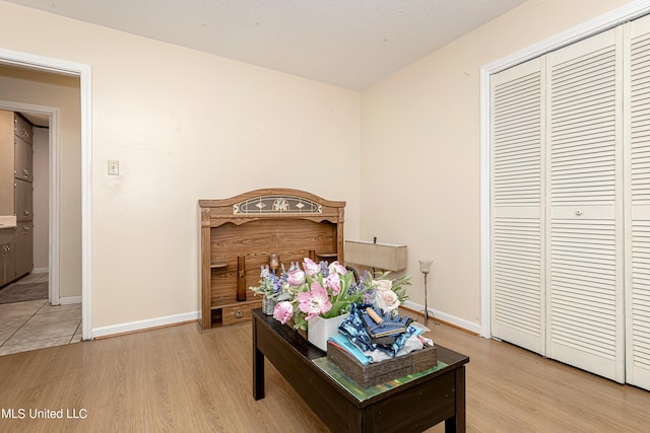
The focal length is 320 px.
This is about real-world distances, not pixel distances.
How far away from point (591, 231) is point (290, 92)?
293 cm

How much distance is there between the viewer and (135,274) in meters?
2.75

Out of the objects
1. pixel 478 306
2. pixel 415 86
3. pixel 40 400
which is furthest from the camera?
pixel 415 86

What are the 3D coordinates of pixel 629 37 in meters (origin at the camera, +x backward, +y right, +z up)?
(-1.83, 1.76, 1.04)

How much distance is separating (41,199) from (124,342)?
467 centimetres

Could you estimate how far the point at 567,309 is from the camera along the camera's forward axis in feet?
6.91

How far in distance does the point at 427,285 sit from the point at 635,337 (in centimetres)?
148

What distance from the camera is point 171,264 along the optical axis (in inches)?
114

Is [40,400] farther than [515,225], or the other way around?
[515,225]

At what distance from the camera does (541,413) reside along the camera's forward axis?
1.61m

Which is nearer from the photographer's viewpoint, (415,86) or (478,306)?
(478,306)

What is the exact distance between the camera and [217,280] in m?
3.03

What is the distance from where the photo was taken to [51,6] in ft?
7.61

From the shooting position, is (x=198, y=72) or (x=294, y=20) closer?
(x=294, y=20)

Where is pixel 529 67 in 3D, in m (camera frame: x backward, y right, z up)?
(-2.29, 1.48, 1.08)

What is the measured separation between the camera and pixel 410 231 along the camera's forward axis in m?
3.25

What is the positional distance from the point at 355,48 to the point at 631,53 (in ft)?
6.35

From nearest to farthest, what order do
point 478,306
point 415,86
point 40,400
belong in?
point 40,400
point 478,306
point 415,86

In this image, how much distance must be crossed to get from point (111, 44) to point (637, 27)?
12.0 ft

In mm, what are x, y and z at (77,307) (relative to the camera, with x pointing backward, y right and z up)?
(-3410, -2660, -983)

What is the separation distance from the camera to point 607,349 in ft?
6.29

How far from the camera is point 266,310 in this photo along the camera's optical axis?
1.73m

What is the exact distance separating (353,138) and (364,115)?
12.3 inches
